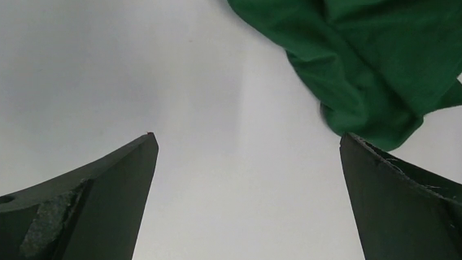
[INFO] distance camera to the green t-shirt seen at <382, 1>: 25.1 cm.
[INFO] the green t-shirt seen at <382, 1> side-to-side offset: Right: 10.7 cm.
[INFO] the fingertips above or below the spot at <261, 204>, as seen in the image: Above.
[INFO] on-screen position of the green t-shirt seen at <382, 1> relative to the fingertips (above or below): Above.
